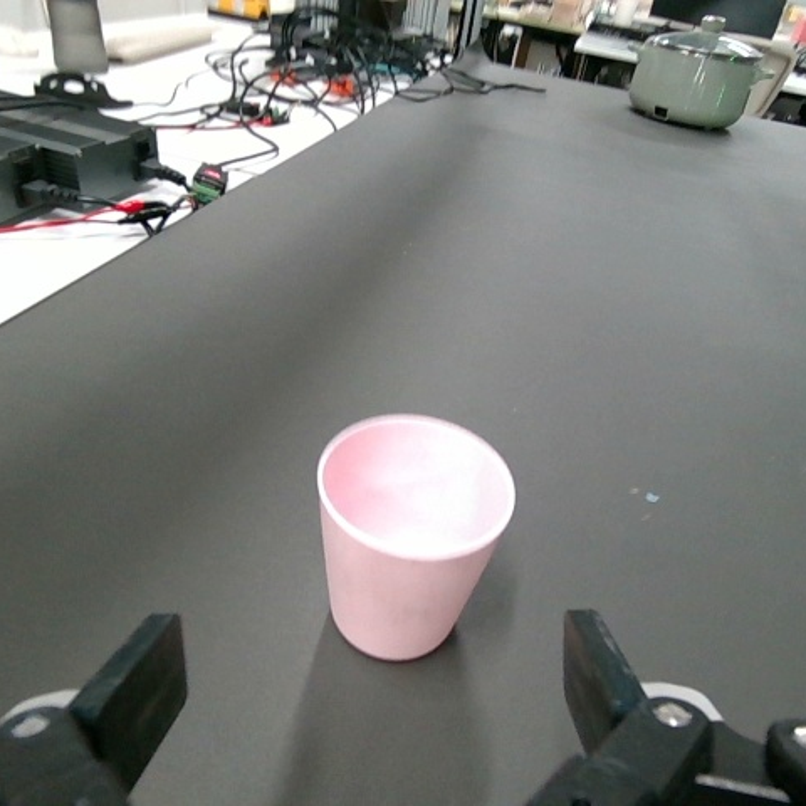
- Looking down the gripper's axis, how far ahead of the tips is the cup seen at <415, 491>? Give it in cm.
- 13.1 cm.
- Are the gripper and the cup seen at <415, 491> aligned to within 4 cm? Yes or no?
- Yes.
